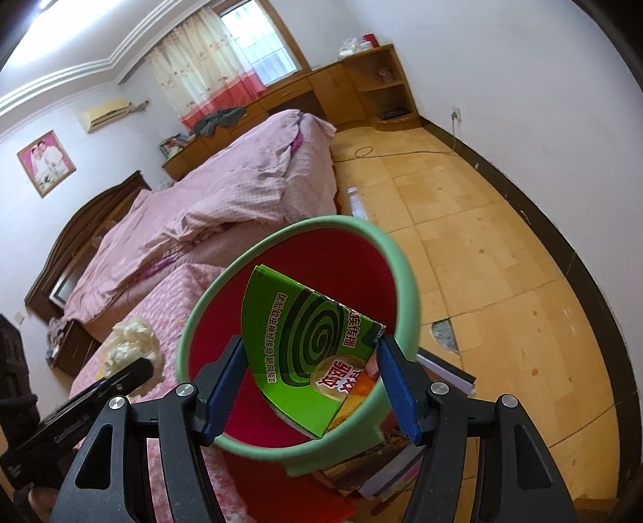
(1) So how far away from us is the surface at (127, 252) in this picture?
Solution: 123.1 cm
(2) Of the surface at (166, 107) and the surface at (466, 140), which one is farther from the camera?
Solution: The surface at (166, 107)
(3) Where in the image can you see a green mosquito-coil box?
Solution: (308, 346)
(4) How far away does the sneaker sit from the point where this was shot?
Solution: No sneaker visible
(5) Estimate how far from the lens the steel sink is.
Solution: No steel sink visible
